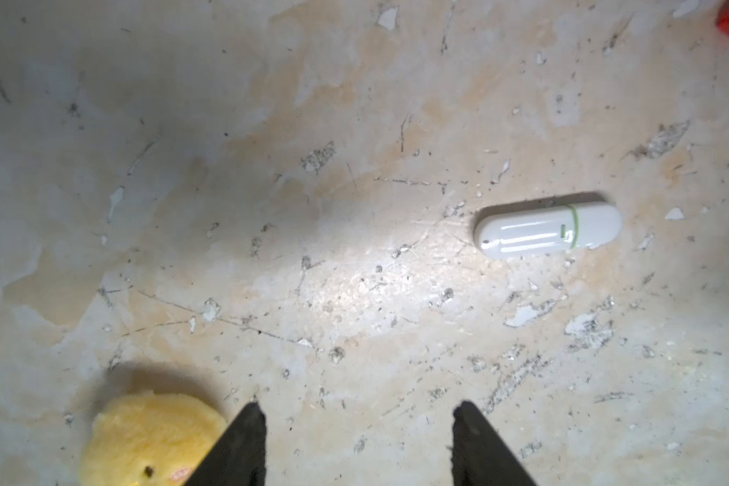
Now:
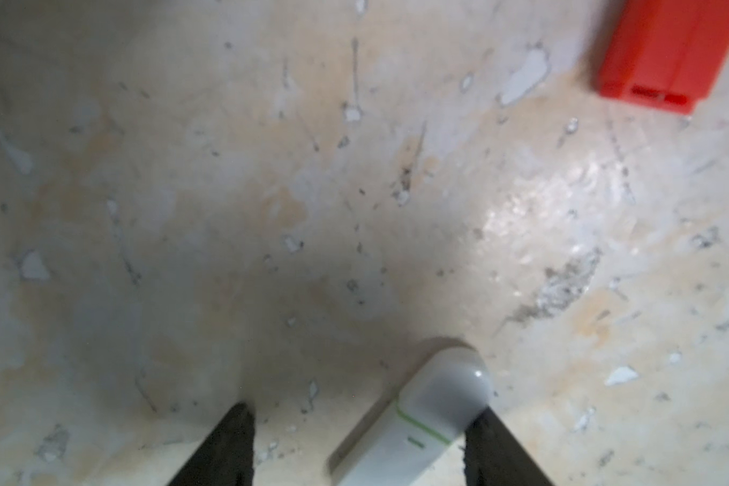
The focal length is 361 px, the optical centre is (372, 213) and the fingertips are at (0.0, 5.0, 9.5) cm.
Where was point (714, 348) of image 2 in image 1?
[725, 210]
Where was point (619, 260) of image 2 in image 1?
[697, 132]
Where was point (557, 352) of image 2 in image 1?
[647, 185]
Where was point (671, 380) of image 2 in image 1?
[698, 227]
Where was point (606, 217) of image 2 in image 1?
[699, 102]
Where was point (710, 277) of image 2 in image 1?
out of view
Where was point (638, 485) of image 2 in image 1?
[659, 307]
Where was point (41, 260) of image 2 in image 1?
[396, 15]
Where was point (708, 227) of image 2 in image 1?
out of view
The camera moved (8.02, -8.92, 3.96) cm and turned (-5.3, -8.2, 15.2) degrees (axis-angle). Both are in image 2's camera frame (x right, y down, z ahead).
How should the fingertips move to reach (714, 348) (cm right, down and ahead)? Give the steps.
Match in image 1: (725, 210)
Lens distortion: small
With the camera's turn undone = (725, 210) rotated by (5.3, 8.2, -15.2) degrees = (830, 55)
Disparity in y = 55 − 348 = -293 px
Pixels from centre = 55 − 213 = -158 px
Depth = (focal length × move down − pixels from centre × move ahead) ÷ disparity = (361 × (-8.92) − (-158) × 3.96) ÷ (-293) = (-3220.12 − (-625.68)) ÷ (-293) = -2594.44 ÷ (-293) = 8.9 cm
Right of the camera ≈ 8.5 cm
Down from the camera ≈ 3.1 cm
Offset = (right, down, depth) − fingertips = (8.5, 3.1, 8.9) − (0.0, 5.0, 9.5) = (8.5, -1.9, -0.6) cm
Between the fingers? no
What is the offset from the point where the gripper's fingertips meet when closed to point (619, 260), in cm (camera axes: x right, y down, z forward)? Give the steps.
Match in image 1: (697, 132)
Lens distortion: small
With the camera's turn undone = (697, 132) rotated by (5.3, 8.2, -15.2) degrees = (775, -28)
Disparity in y = -28 − 260 = -288 px
Pixels from centre = -28 − 213 = -241 px
Depth = (focal length × move down − pixels from centre × move ahead) ÷ disparity = (361 × (-8.92) − (-241) × 3.96) ÷ (-288) = (-3220.12 − (-954.36)) ÷ (-288) = -2265.76 ÷ (-288) = 7.9 cm
Right of the camera = (x − centre x) × depth ÷ focal length = (619 − 372) × 7.9 ÷ 361 = 5.4 cm
Down from the camera = (y − centre y) × depth ÷ focal length = (260 − 213) × 7.9 ÷ 361 = 1.0 cm
Offset = (right, down, depth) − fingertips = (5.4, 1.0, 7.9) − (0.0, 5.0, 9.5) = (5.4, -4.0, -1.6) cm
Between the fingers? no
